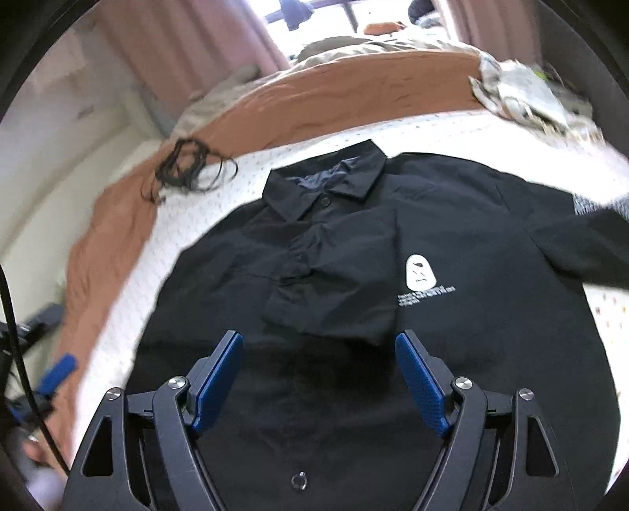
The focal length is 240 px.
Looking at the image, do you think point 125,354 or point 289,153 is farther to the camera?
point 289,153

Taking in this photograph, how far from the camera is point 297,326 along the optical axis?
196mm

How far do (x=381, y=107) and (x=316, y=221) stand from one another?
410 millimetres

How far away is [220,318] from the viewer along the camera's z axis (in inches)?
9.35

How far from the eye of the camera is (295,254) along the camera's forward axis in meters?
0.237

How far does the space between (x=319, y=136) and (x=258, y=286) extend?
42.1cm

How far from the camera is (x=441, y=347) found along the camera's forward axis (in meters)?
0.152

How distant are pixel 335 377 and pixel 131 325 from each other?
1.206 feet

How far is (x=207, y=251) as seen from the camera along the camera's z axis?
1.006 ft

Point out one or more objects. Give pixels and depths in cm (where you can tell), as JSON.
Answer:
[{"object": "black collared button shirt", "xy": [354, 283], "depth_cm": 19.5}, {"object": "dotted white sheet", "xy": [188, 220], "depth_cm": 47.7}, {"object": "white chest logo", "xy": [418, 271], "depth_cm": 20.1}, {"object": "crumpled pale cloth", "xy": [523, 94]}]

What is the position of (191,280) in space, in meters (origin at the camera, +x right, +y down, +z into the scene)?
(-0.162, 0.014, 0.281)

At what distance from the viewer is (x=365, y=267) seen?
205 mm

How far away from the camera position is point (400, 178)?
0.953 ft

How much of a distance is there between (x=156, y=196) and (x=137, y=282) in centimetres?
28.3

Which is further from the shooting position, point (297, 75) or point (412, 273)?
point (297, 75)

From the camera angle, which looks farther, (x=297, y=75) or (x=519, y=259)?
(x=297, y=75)

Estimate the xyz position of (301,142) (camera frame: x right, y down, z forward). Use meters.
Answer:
(-0.039, -0.300, 0.513)

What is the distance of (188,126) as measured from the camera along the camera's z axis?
0.673 metres
